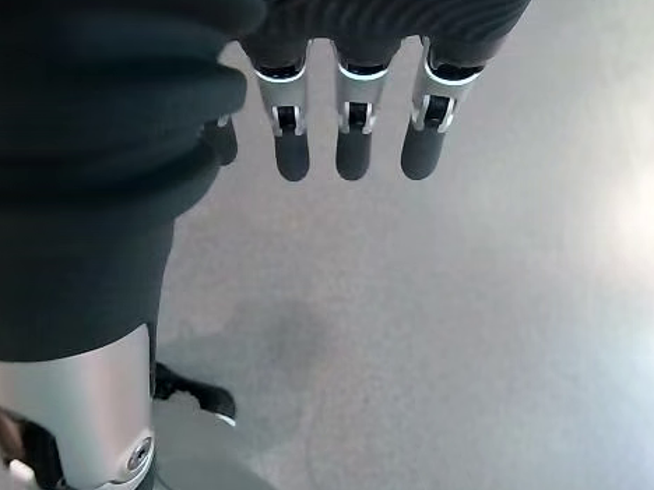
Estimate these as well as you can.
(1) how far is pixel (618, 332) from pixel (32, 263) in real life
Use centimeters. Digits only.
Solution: 85.1
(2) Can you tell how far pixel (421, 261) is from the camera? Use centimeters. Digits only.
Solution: 66.1
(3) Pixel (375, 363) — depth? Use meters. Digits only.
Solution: 0.610
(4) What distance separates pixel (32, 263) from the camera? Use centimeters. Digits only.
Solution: 6.1
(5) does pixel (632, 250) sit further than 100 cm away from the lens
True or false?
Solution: false
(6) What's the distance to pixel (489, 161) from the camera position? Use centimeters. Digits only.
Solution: 73.0
